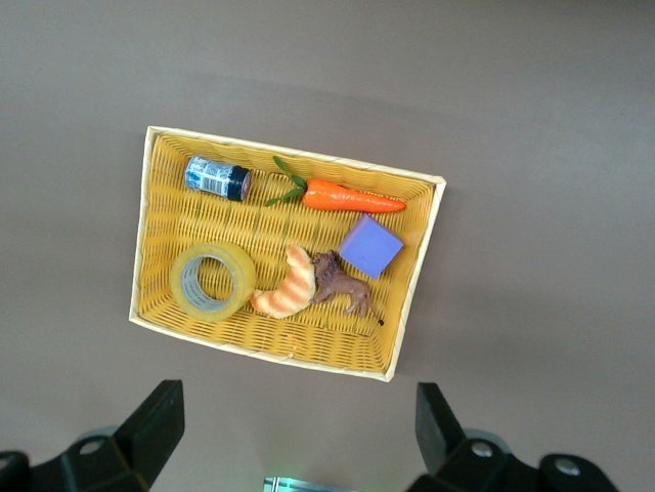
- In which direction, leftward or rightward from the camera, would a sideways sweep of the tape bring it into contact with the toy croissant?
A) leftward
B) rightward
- B)
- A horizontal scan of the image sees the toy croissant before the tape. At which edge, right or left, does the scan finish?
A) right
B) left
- B)
